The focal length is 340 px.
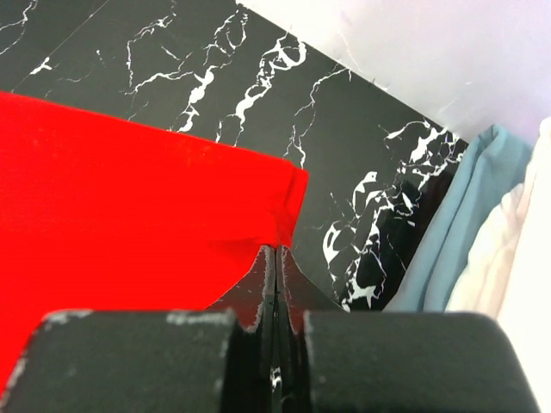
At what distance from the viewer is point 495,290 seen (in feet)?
0.515

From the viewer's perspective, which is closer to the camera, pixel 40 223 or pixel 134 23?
pixel 40 223

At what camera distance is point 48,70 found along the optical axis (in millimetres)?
220

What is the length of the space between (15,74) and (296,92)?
0.187 metres

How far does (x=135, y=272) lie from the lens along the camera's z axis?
7.47 inches

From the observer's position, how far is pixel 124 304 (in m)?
0.184

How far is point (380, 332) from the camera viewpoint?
33 mm

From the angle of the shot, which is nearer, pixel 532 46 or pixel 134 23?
pixel 532 46

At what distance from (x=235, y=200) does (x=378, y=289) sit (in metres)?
0.113

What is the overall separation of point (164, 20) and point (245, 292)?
0.779 feet

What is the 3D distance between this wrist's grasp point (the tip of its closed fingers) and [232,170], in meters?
0.087

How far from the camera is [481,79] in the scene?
22.3 centimetres

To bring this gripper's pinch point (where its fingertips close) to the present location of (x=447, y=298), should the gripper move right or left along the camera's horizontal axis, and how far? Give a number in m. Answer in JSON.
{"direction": "right", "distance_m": 0.089}

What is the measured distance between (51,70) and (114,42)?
0.151ft

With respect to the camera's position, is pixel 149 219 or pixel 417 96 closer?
pixel 149 219

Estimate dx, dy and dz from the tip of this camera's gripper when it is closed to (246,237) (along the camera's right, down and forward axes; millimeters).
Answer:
(-18, -3, 61)

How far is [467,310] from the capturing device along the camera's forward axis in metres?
0.167

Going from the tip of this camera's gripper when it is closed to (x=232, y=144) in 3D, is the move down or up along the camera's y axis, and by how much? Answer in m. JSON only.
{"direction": "up", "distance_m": 0.064}

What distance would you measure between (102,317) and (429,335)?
3.3 cm

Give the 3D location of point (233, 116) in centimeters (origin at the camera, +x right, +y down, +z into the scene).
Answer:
(-3.2, -6.6, 23.9)

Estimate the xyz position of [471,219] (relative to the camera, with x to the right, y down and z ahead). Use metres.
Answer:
(0.111, 0.006, 0.194)

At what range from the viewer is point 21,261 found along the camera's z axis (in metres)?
0.180

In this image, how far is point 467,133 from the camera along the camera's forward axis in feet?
0.881

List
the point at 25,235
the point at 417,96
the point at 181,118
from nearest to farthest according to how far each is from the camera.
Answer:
the point at 25,235, the point at 181,118, the point at 417,96

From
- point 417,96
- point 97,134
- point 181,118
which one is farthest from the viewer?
point 417,96

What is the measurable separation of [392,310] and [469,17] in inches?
6.87

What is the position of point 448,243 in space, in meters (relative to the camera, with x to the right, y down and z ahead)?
(0.096, 0.019, 0.190)
